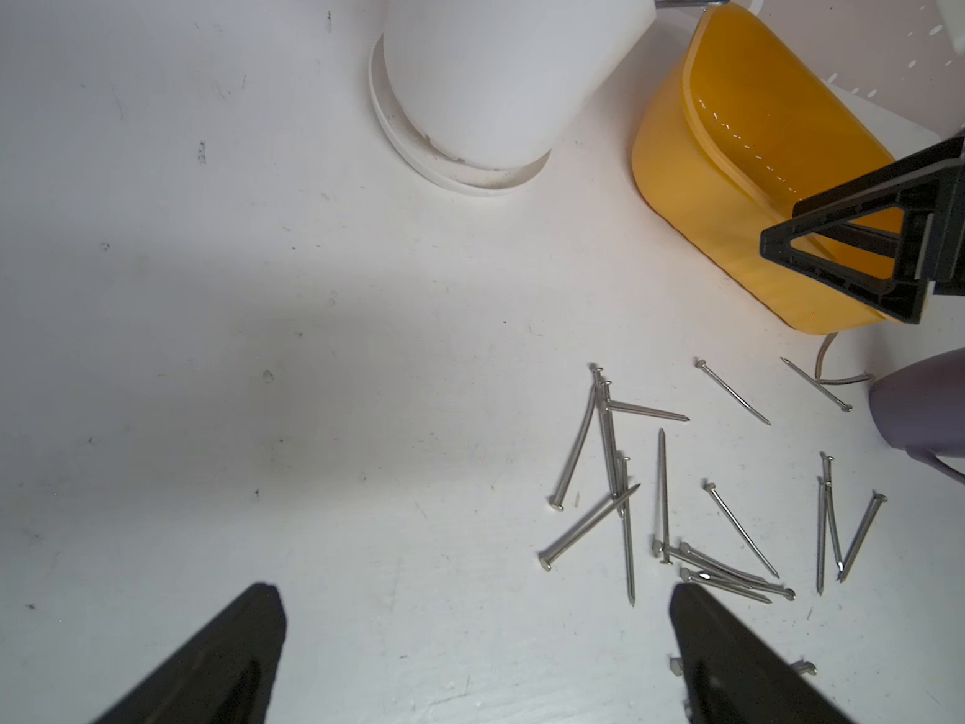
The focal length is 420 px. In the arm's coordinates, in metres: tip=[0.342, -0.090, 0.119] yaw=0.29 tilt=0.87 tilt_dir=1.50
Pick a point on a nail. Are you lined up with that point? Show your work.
Nail: pixel (700, 363)
Where the gripper would land if it went straight down: (390, 559)
Error right in the image ≈ 0.208 m
Error up in the image ≈ 0.112 m
Image right, in the arm's axes = (cos(yaw), sin(yaw)) = (cos(0.29), sin(0.29)) = (0.958, 0.286)
Image up, in the arm's axes = (-sin(yaw), cos(yaw)) = (-0.286, 0.958)
Move = error right × image right + error up × image up = 0.208 × (0.958, 0.286) + 0.112 × (-0.286, 0.958) = (0.167, 0.167) m
Target = tip + move = (0.342, -0.090) + (0.167, 0.167) = (0.509, 0.077) m
Distance to move = √(0.167² + 0.167²) = 0.236 m
Lined up (within 0.02 m)? 0.236 ≥ 0.02, so no
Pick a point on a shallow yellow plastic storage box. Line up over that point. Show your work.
Shallow yellow plastic storage box: pixel (749, 138)
Where the gripper would land if it went straight down: (390, 559)
Error right in the image ≈ 0.287 m
Error up in the image ≈ 0.311 m
Image right, in the arm's axes = (cos(yaw), sin(yaw)) = (cos(0.29), sin(0.29)) = (0.958, 0.286)
Image up, in the arm's axes = (-sin(yaw), cos(yaw)) = (-0.286, 0.958)
Move = error right × image right + error up × image up = 0.287 × (0.958, 0.286) + 0.311 × (-0.286, 0.958) = (0.186, 0.380) m
Target = tip + move = (0.342, -0.090) + (0.186, 0.380) = (0.528, 0.290) m
Distance to move = √(0.186² + 0.380²) = 0.423 m
Lined up before moving (within 0.02 m)? 0.423 ≥ 0.02, so no
